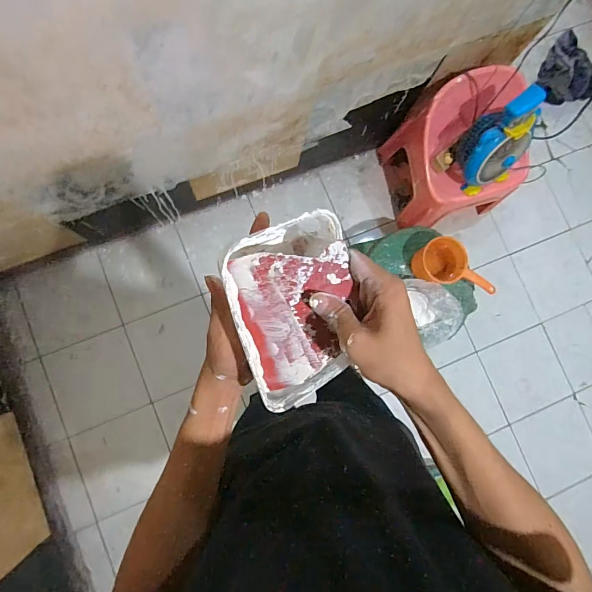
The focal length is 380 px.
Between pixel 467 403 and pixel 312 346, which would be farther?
pixel 467 403

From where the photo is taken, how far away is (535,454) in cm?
143.7

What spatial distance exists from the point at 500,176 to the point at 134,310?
1.318m

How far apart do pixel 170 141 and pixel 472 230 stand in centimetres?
112.6

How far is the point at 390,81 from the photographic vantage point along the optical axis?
3.619 ft

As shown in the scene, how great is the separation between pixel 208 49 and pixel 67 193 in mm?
543

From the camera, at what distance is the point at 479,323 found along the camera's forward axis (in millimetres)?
1471

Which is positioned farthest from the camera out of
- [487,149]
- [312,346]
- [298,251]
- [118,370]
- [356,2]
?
[118,370]

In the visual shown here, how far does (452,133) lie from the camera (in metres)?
1.255

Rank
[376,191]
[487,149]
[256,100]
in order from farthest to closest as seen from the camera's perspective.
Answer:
[376,191] → [487,149] → [256,100]

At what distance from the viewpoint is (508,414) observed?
57.73 inches

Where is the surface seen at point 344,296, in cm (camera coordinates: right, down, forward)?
(4.2, 0.1, 32.9)

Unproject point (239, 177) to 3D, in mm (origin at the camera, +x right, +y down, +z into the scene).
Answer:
(-191, -403, 1295)

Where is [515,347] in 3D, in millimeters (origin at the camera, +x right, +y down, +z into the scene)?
(840, 197, 1465)

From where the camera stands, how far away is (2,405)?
1152 mm

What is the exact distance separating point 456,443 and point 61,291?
1.394 meters

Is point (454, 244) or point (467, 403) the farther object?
point (467, 403)

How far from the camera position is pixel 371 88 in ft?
3.608

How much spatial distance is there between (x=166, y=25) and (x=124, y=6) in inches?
2.88

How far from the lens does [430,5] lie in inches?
33.79

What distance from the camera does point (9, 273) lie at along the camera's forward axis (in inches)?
49.89

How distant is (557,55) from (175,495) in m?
2.037

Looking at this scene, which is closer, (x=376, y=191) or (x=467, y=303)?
(x=467, y=303)
